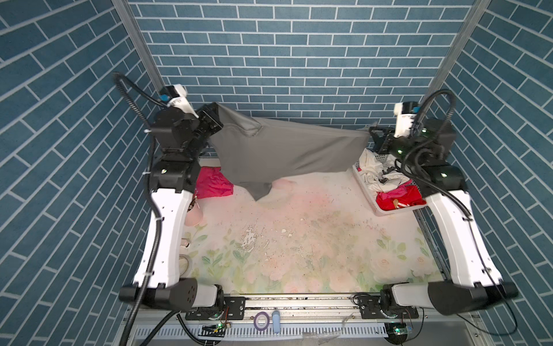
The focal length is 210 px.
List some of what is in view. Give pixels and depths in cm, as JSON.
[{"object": "magenta garment in basket", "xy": [391, 193], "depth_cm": 101.0}]
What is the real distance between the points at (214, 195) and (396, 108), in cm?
85.6
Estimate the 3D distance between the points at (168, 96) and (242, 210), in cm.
63.5
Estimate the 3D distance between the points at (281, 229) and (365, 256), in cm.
36.7
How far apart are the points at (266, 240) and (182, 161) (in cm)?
56.5
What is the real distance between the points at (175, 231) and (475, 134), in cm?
97.7
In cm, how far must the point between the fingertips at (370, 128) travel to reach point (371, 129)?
0.8
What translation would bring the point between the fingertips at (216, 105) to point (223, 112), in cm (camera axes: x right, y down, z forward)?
1.4, 1.6, 1.8
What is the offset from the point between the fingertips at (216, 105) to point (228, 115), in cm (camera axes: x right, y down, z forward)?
2.9, 2.5, 1.9
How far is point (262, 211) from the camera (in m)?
1.023
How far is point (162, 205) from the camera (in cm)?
41.4
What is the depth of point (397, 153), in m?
0.557
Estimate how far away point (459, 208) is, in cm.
41.9
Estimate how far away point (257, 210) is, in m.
1.019
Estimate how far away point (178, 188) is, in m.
0.422
